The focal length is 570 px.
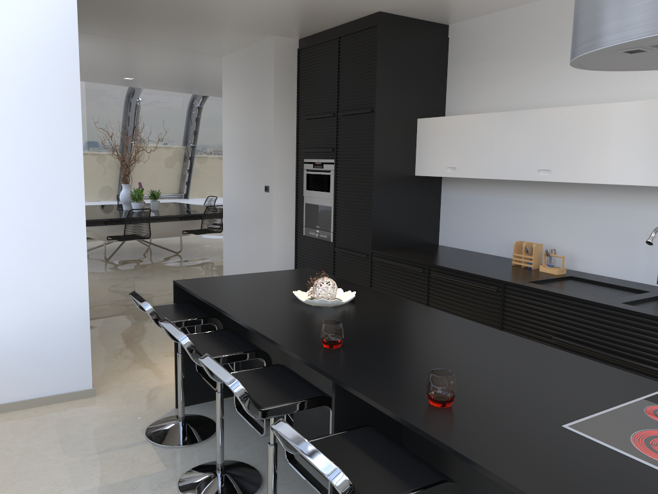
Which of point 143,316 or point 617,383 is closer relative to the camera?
point 617,383

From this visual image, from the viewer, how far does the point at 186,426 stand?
337 centimetres

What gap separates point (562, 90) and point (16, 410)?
14.5 ft

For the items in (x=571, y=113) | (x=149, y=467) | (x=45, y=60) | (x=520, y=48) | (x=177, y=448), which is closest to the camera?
(x=149, y=467)

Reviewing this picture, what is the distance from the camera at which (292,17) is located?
510 centimetres

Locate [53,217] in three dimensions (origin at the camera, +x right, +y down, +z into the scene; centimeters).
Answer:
(-176, -19, 364)

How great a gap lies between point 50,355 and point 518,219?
12.0ft

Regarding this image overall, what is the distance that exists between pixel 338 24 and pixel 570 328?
136 inches

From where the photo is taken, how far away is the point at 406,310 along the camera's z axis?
3.01m

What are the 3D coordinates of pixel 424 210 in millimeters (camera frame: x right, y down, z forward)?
(903, -344, 5394)

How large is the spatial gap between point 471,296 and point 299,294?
1519 mm

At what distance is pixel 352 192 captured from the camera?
210 inches

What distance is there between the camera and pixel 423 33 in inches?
201

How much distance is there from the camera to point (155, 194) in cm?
973

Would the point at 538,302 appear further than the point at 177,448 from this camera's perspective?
Yes

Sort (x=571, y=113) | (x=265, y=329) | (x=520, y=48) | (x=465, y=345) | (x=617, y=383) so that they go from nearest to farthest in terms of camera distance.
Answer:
(x=617, y=383) < (x=465, y=345) < (x=265, y=329) < (x=571, y=113) < (x=520, y=48)

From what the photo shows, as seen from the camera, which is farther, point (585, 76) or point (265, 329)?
point (585, 76)

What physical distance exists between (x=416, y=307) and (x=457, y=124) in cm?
226

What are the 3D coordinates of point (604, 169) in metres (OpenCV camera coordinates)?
(1.79, -0.50, 3.70)

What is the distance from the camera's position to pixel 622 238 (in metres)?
3.98

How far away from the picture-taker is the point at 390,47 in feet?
16.2

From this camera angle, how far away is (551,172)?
13.3 feet

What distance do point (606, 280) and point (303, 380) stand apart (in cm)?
262
